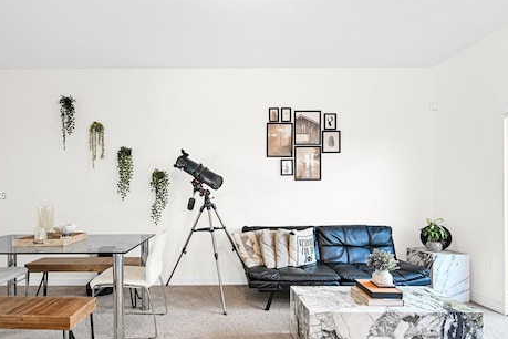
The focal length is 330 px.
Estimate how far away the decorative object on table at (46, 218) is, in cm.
290.9
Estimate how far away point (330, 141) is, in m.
4.305
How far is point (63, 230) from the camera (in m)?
2.980
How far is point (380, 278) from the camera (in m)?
2.432
